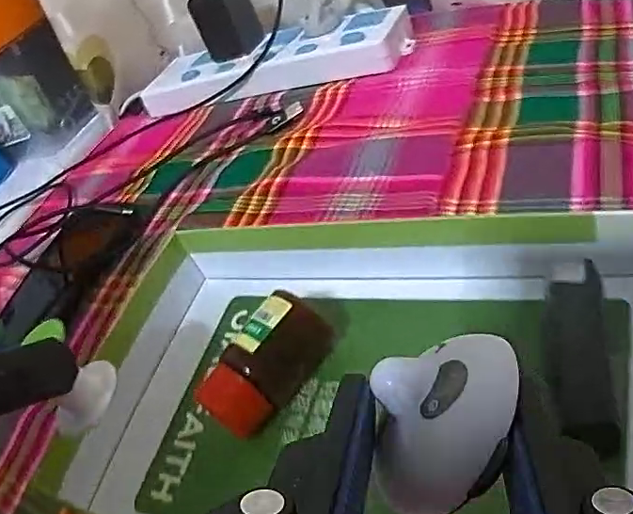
Looking through the camera, the spot at pixel [470, 171] is about 0.291 m away.
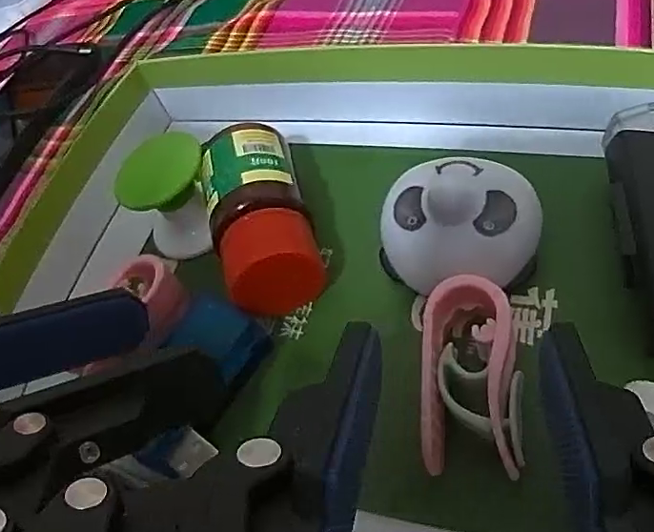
Looking through the camera, the spot at pixel [302, 272] is about 0.159 m away.
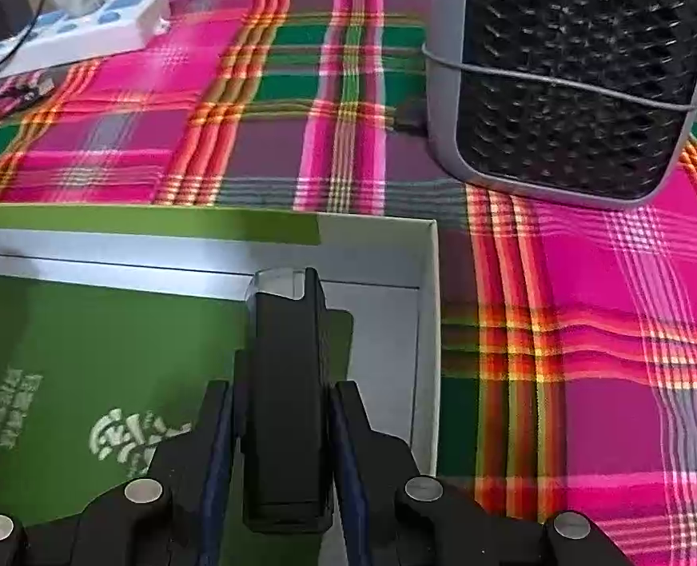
Looking through the camera, the spot at pixel [114, 47] is about 0.311 m away.
